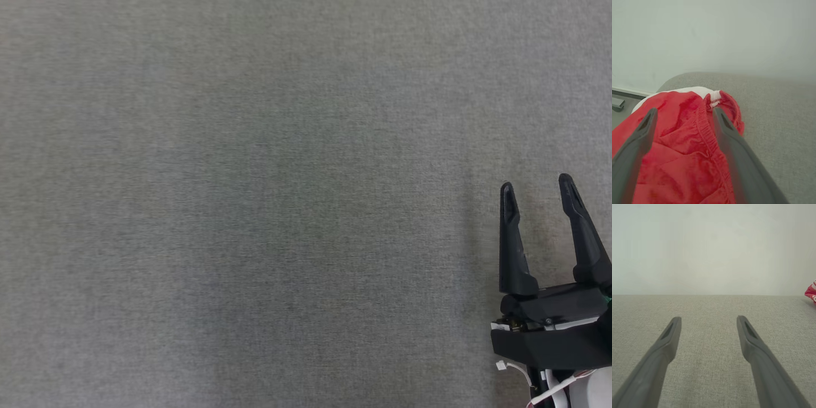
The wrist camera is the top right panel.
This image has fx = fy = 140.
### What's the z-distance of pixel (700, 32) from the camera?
~39.5 cm

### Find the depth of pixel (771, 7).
~33.7 cm

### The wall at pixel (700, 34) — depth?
~39.8 cm

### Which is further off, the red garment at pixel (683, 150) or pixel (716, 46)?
Pixel (716, 46)

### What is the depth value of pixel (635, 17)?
~39.1 cm

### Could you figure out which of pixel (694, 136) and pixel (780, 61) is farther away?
Pixel (780, 61)

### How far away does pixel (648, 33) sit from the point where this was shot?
~41.9 cm

